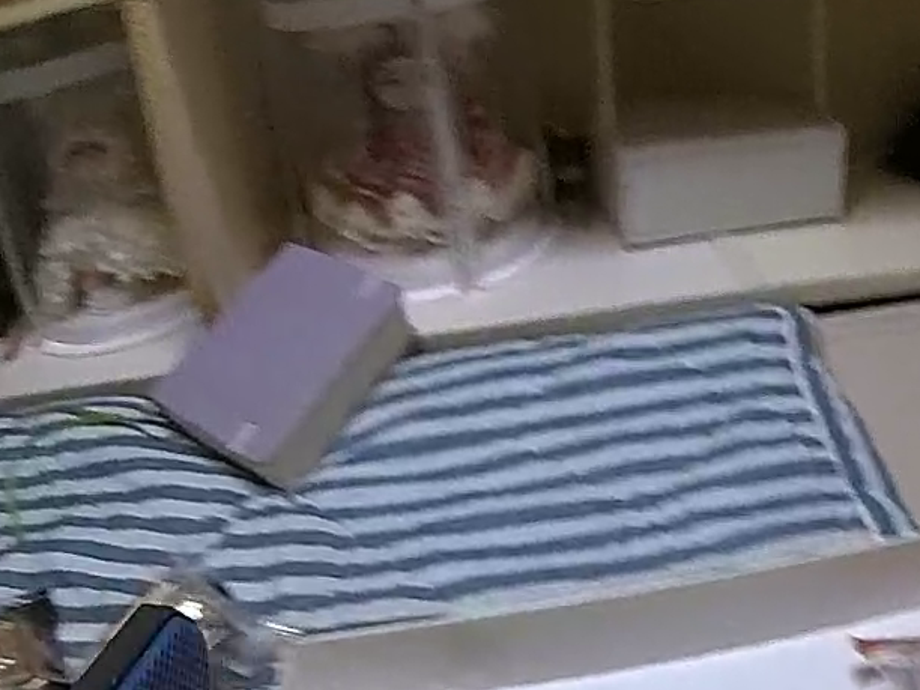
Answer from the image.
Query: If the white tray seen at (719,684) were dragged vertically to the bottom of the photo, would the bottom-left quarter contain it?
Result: no
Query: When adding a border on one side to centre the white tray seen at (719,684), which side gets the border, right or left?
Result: right
